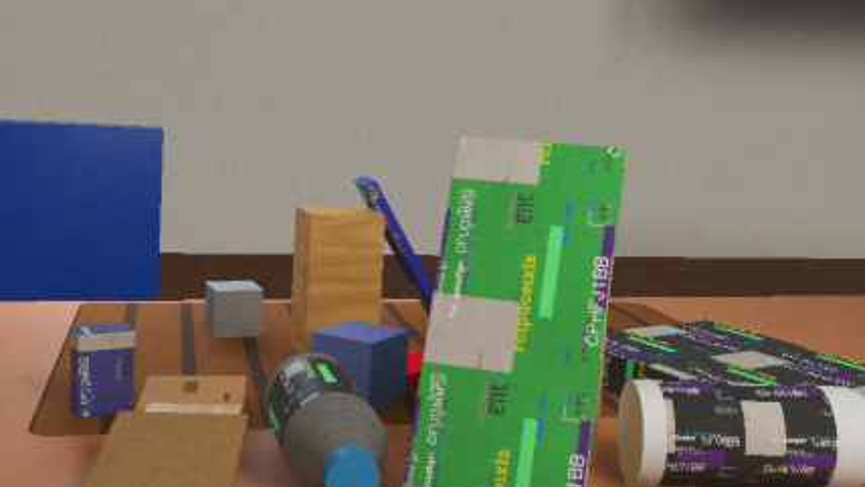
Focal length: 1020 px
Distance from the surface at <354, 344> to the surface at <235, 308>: 0.246 metres
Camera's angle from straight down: 82°
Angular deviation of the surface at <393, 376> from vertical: 0°
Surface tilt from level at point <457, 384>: 72°
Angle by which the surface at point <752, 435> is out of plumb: 19°
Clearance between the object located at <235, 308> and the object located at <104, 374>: 0.211 metres
